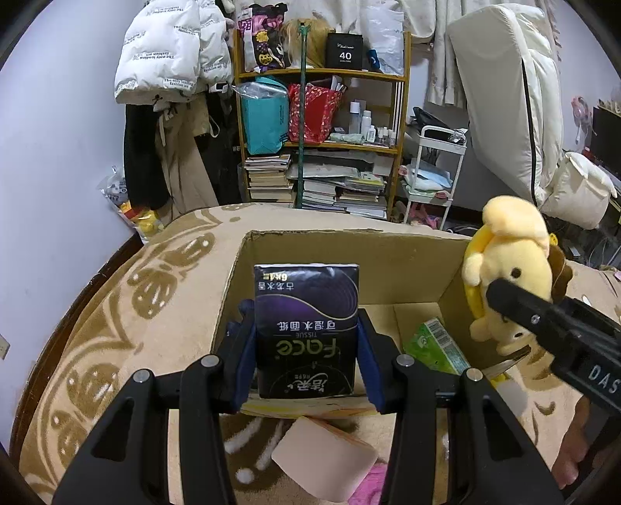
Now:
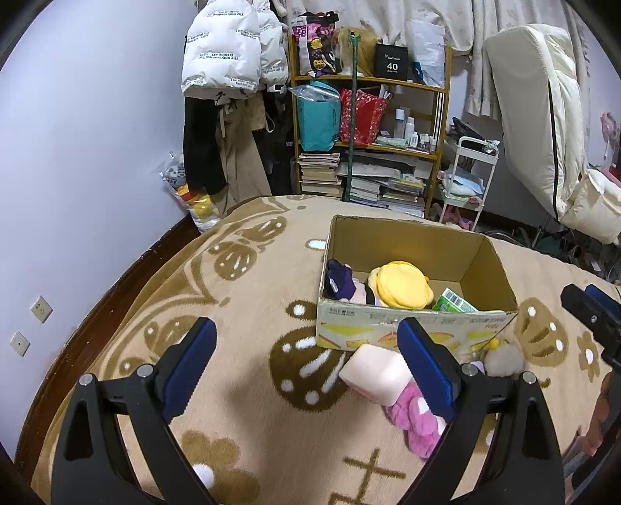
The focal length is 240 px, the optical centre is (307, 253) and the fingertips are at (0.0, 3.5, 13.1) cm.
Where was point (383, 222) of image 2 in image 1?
[321, 235]
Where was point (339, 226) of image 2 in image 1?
[257, 246]
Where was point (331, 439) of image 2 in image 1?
out of view
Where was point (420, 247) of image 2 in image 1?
[380, 262]
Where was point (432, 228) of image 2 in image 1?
[394, 238]
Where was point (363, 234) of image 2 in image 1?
[293, 253]
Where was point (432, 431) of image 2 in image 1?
out of view
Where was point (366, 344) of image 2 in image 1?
[305, 418]
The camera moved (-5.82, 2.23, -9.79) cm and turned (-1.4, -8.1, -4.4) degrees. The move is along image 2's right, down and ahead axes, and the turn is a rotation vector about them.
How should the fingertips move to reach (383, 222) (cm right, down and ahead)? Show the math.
Same point in image 1: (321, 235)
Lens distortion: too large to triangulate
Depth: about 31.5 cm
Right of the camera: about 10.4 cm
Down from the camera: about -4.3 cm
Offset = (right, down, depth) - fingertips = (10.4, -4.3, 31.5) - (0.0, 3.5, 13.1) = (10.4, -7.8, 18.4) cm
Between the fingers? no
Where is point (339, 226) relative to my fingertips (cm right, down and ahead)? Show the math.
Same point in image 1: (257, 246)
Lens distortion: small
Without the rotation = (257, 246) rotated by (1.4, 8.1, 4.4) degrees = (292, 238)
Shift in x = 292 - 339 = -47 px
Pixels from centre = 292 - 307 = -15 px
Depth = (focal length * move right - pixels from centre * move ahead) / shift = (240 * (-5.82) - (-15) * (-9.79)) / (-47) = (-1396.8 - 146.85) / (-47) = -1543.65 / (-47) = 32.8 cm
Right of the camera = (x - centre x) * depth / focal length = (339 - 307) * 32.8 / 240 = 4.4 cm
Down from the camera = (y - centre y) * depth / focal length = (226 - 253) * 32.8 / 240 = -3.7 cm
Offset = (right, down, depth) - fingertips = (4.4, -3.7, 32.8) - (0.0, 3.5, 13.1) = (4.4, -7.2, 19.7) cm
Between the fingers? no
